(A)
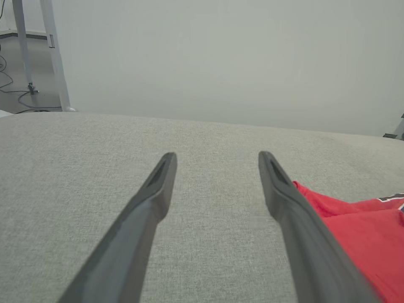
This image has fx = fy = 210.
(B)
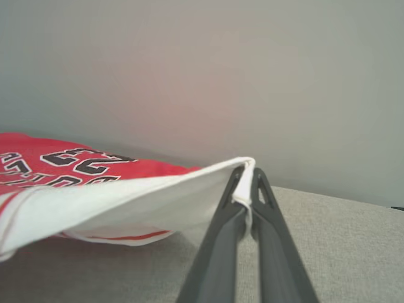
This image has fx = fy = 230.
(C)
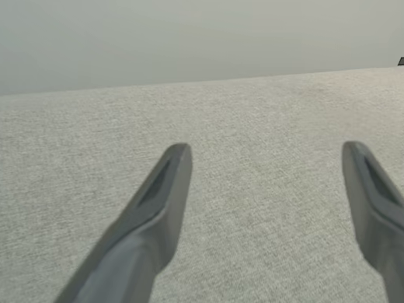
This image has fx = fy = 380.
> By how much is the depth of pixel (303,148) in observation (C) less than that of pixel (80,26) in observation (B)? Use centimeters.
9.3 centimetres.
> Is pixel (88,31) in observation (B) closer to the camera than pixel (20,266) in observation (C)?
No.
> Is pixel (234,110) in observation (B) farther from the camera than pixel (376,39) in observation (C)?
No.
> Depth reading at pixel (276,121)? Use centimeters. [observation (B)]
34.2 centimetres.
